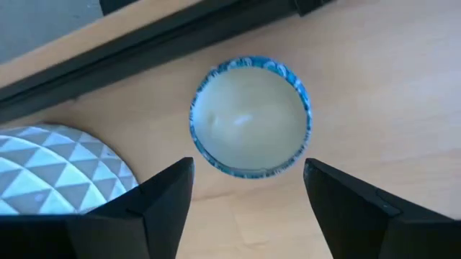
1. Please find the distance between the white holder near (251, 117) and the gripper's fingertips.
I estimate 0.025 meters.
